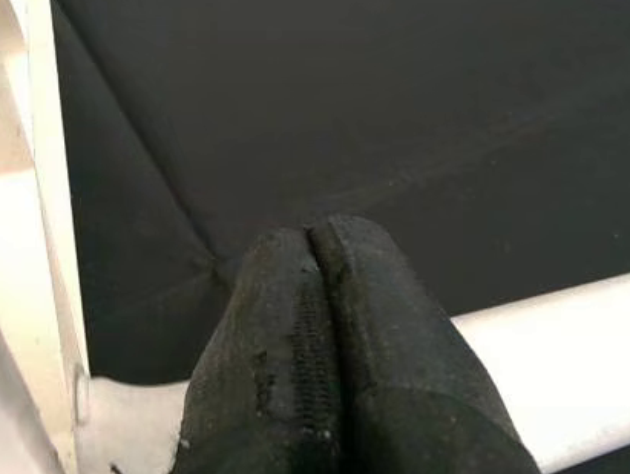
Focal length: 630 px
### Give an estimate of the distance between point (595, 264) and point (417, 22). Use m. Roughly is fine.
approx. 0.18m

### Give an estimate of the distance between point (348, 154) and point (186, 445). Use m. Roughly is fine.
approx. 0.24m

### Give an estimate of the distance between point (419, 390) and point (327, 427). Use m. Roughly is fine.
approx. 0.01m

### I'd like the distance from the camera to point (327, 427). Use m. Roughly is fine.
approx. 0.06m

